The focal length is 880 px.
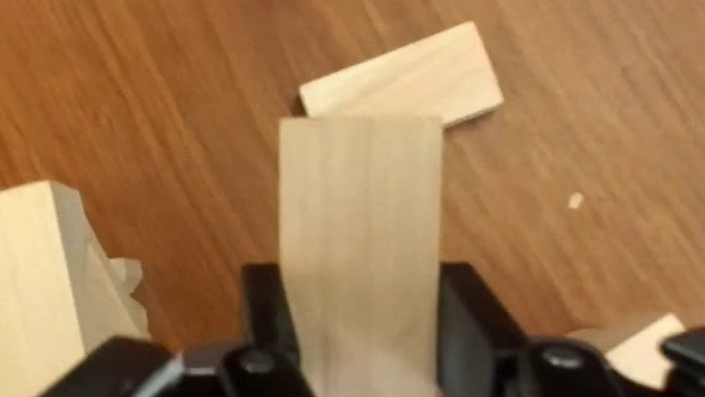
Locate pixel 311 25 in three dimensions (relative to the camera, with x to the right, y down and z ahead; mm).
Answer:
(-16, -62, 321)

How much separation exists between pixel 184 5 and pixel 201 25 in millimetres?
10

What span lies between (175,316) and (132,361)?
18.7 centimetres

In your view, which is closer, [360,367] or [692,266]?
[360,367]

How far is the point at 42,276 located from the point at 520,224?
0.163 metres

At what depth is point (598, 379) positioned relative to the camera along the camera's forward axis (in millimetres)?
126

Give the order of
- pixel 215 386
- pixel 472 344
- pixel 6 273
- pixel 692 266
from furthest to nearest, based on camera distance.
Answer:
1. pixel 692 266
2. pixel 6 273
3. pixel 472 344
4. pixel 215 386

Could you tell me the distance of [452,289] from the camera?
0.164 metres

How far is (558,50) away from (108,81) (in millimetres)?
161

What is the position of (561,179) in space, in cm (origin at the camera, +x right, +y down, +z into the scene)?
(7.0, -0.6, 31.5)

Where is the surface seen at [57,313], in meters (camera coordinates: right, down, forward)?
(-0.081, 0.032, 0.233)

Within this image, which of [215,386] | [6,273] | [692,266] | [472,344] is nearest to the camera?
[215,386]

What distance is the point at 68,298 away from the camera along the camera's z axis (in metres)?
0.233

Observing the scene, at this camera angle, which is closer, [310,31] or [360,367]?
[360,367]

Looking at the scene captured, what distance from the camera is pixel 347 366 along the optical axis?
0.170m

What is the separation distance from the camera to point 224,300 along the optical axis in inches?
12.07

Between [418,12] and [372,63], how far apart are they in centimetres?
3.2

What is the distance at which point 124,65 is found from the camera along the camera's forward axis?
319mm

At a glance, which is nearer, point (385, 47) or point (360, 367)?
point (360, 367)

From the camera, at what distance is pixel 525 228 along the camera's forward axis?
0.312 meters

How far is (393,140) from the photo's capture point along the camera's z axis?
16.9 cm

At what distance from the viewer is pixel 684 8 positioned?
32.1cm

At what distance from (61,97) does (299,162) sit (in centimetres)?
18.1
